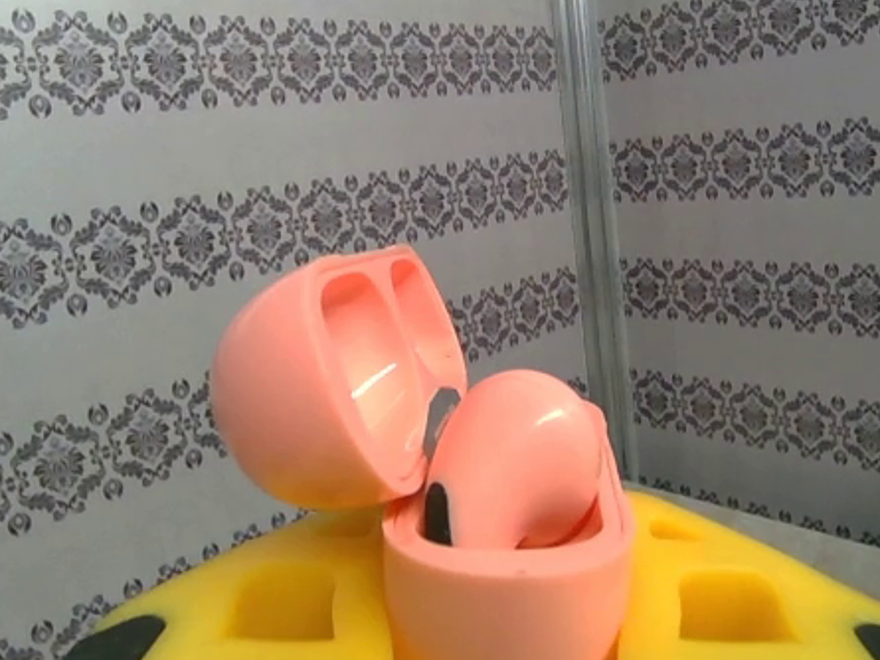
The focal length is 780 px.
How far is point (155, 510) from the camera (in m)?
0.569
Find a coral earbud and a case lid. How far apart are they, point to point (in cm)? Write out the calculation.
Coral earbud: pixel (517, 465), depth: about 6.7 cm
Case lid: pixel (376, 327), depth: about 8.2 cm
Difference in the image plane: about 1.8 cm
Depth difference = 8.2 - 6.7 = 1.5 cm
Distance = sqrt(difference in the image plane^2 + depth difference^2) = sqrt(1.8^2 + 1.5^2) = 2.3 cm
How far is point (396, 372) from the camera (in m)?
0.080
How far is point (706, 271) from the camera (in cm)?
82.6
